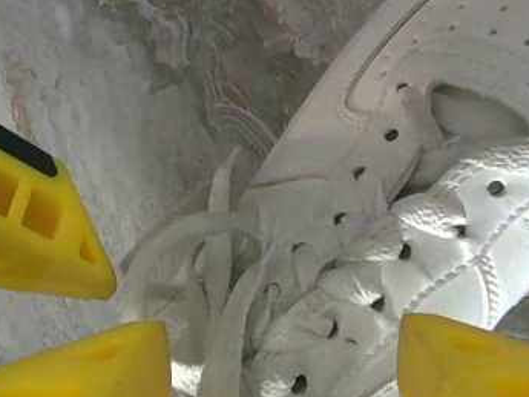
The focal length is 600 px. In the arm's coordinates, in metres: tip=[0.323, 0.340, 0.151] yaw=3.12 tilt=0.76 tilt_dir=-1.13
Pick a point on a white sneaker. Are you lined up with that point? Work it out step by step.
White sneaker: pixel (502, 100)
Going straight down, the gripper lands at: (361, 318)
Gap right in the image ≈ 0.033 m
Gap up in the image ≈ 0.049 m
Image right, in the arm's axes = (cos(yaw), sin(yaw)) = (cos(3.12), sin(3.12)) = (-1.000, 0.022)
Image up, in the arm's axes = (-sin(yaw), cos(yaw)) = (-0.022, -1.000)
Move = gap right × image right + gap up × image up = 0.033 × (-1.000, 0.022) + 0.049 × (-0.022, -1.000) = (-0.034, -0.048) m
New position = tip + move = (0.323, 0.340) + (-0.034, -0.048) = (0.289, 0.292) m
Length of the move = √((-0.034)² + (-0.048)²) = 0.059 m
Lined up (within 0.02 m)? 0.059 ≥ 0.02, so no
